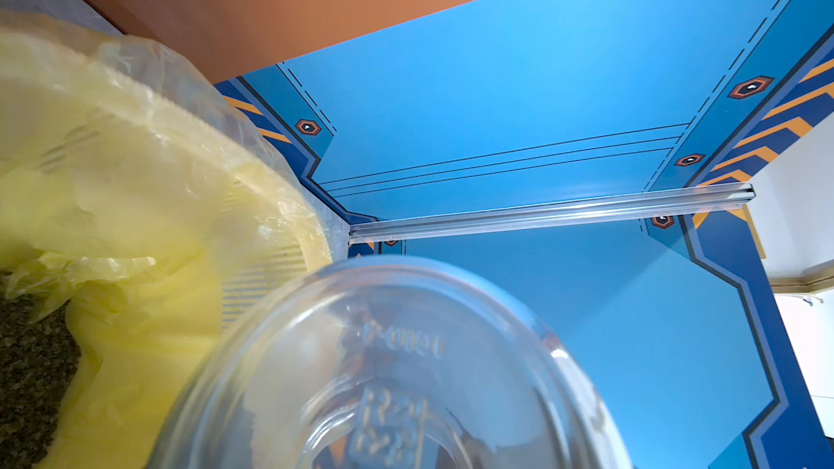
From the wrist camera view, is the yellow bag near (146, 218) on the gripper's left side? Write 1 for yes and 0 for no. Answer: 1
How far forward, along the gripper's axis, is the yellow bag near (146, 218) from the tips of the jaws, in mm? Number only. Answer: 126
